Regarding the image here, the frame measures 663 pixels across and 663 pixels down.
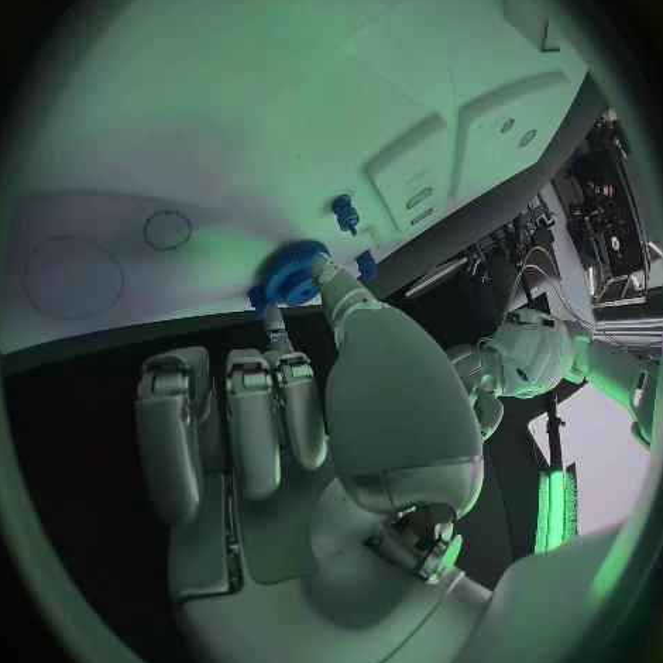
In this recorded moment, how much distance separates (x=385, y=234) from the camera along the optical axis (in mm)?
187

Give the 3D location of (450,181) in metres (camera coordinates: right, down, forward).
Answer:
(0.102, -0.103, 0.124)

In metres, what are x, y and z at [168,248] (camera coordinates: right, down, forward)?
(-0.083, -0.034, 0.072)

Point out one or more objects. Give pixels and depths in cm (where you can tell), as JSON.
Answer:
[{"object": "board", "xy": [209, 120]}, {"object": "gear", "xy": [294, 272], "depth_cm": 13.9}]

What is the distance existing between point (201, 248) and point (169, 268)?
0.86 inches

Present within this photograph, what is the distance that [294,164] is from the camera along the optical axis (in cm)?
7.3

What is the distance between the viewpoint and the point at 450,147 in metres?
0.087

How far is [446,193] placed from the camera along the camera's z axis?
0.140 m

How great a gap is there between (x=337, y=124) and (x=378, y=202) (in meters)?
0.074

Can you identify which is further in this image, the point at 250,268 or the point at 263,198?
the point at 250,268

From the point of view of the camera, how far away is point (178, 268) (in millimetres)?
87

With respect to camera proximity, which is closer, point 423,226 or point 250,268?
point 250,268

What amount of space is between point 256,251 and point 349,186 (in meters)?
0.069

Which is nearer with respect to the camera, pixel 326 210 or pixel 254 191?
pixel 254 191

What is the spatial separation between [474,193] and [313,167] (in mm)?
197

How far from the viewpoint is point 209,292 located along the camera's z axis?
128mm

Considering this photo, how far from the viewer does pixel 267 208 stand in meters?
0.090

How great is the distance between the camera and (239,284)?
0.465 ft
